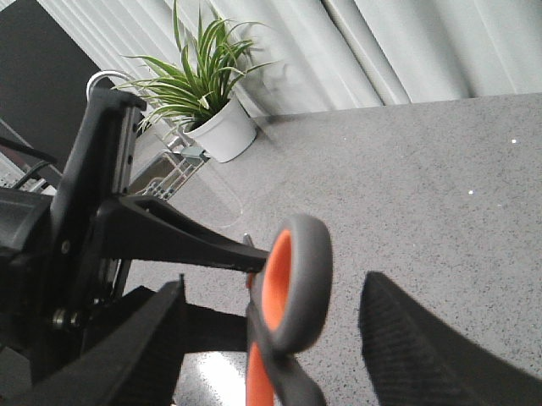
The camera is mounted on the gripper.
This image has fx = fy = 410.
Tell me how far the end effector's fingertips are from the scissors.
Distance is 8 mm.
